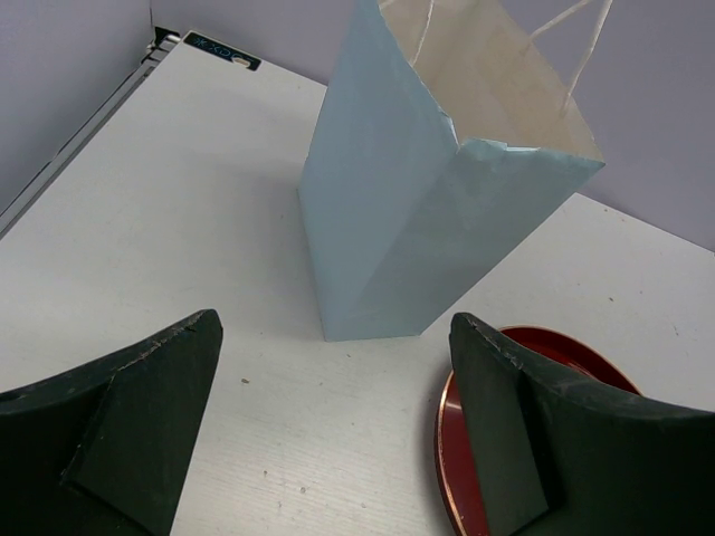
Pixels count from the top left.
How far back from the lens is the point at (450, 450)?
Its depth is about 0.417m.

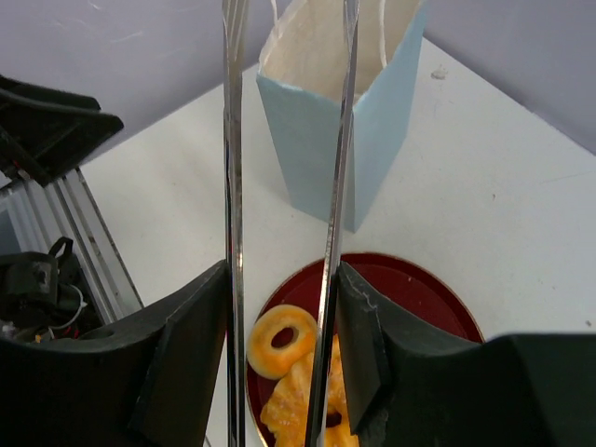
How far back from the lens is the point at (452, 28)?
Its depth is about 0.664m.

